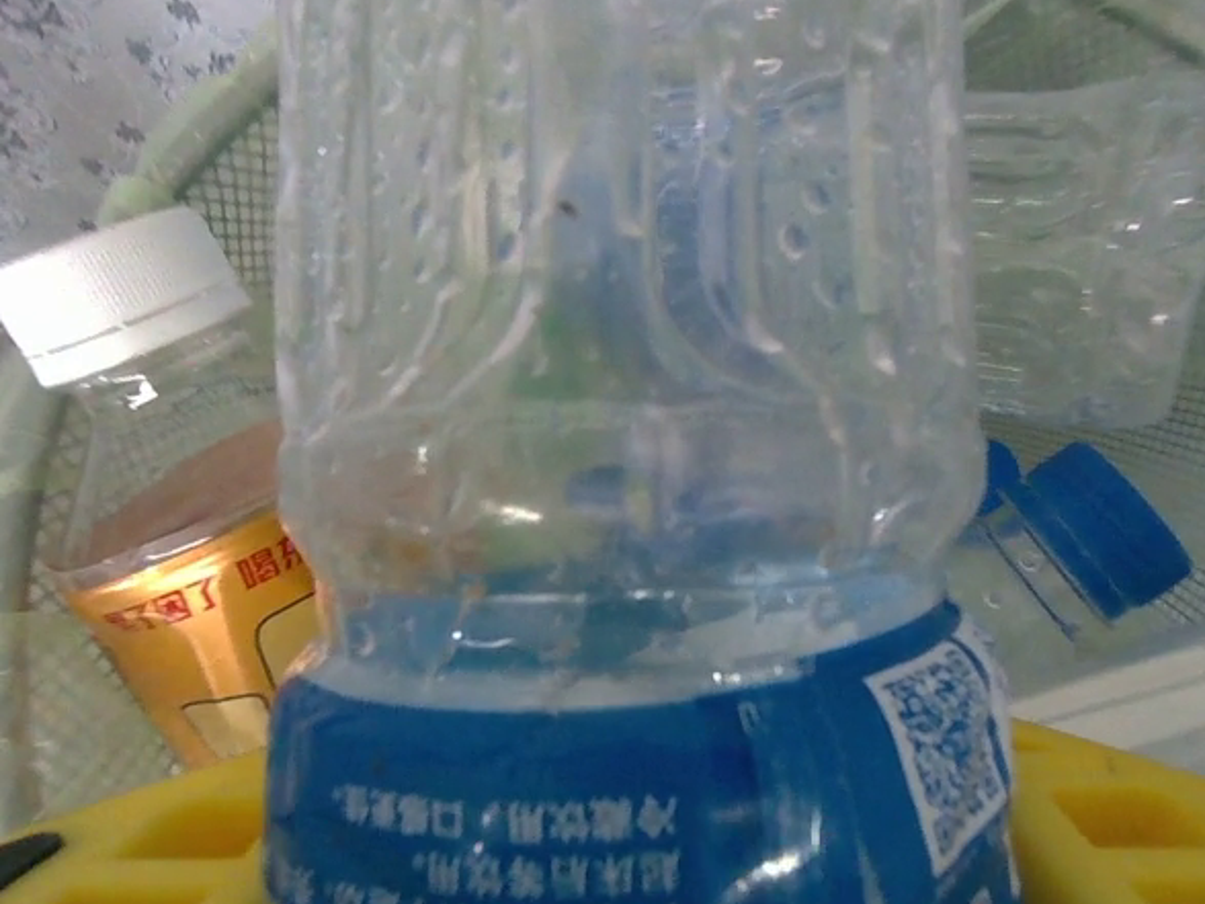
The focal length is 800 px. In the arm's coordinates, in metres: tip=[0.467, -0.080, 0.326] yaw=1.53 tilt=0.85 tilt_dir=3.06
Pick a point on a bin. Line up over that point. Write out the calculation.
Bin: pixel (175, 146)
Spot straight below the gripper: (667, 746)
Gap right in the picture ≈ -0.087 m
Gap up in the picture ≈ 0.106 m
Picture right, in the arm's axes = (cos(yaw), sin(yaw)) = (cos(1.53), sin(1.53)) = (0.041, 0.999)
Picture up, in the arm's axes = (-sin(yaw), cos(yaw)) = (-0.999, 0.041)
Move = gap right × picture right + gap up × picture up = -0.087 × (0.041, 0.999) + 0.106 × (-0.999, 0.041) = (-0.109, -0.083) m
New position = tip + move = (0.467, -0.080) + (-0.109, -0.083) = (0.358, -0.163) m
Distance to move = √((-0.109)² + (-0.083)²) = 0.137 m
Already lined up (within 0.02 m)? 0.137 ≥ 0.02, so no
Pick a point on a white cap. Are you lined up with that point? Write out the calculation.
White cap: pixel (128, 296)
Spot straight below the gripper: (667, 746)
Gap right in the picture ≈ -0.086 m
Gap up in the picture ≈ 0.070 m
Picture right, in the arm's axes = (cos(yaw), sin(yaw)) = (cos(1.53), sin(1.53)) = (0.041, 0.999)
Picture up, in the arm's axes = (-sin(yaw), cos(yaw)) = (-0.999, 0.041)
Move = gap right × picture right + gap up × picture up = -0.086 × (0.041, 0.999) + 0.070 × (-0.999, 0.041) = (-0.073, -0.083) m
New position = tip + move = (0.467, -0.080) + (-0.073, -0.083) = (0.394, -0.163) m
Distance to move = √((-0.073)² + (-0.083)²) = 0.111 m
Lined up (within 0.02 m)? 0.111 ≥ 0.02, so no
